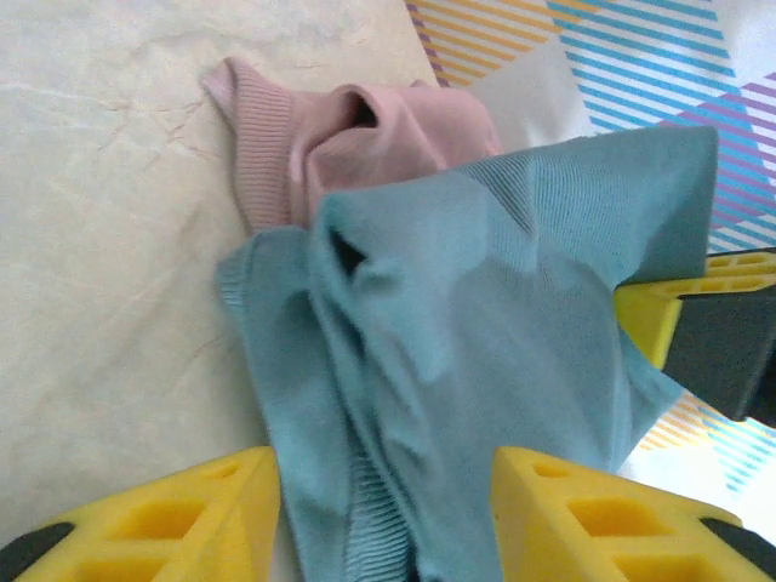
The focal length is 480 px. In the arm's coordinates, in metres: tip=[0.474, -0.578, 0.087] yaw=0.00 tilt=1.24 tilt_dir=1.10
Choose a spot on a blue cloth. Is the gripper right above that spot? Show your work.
Blue cloth: pixel (381, 354)
Going straight down, the gripper lands at: (224, 498)
Error right in the picture ~ 0.015 m
Error up in the picture ~ 0.034 m
Picture right, in the arm's axes = (cos(yaw), sin(yaw)) = (cos(0.00), sin(0.00)) = (1.000, 0.000)
Picture up, in the arm's axes = (-sin(yaw), cos(yaw)) = (0.000, 1.000)
Move = error right * picture right + error up * picture up = 0.015 * (1.000, 0.000) + 0.034 * (0.000, 1.000) = (0.015, 0.034) m
Target = tip + move = (0.474, -0.578) + (0.015, 0.034) = (0.489, -0.544) m
Distance to move = sqrt(0.015**2 + 0.034**2) = 0.037 m
Lined up (within 0.02 m)? 0.037 >= 0.02, so no
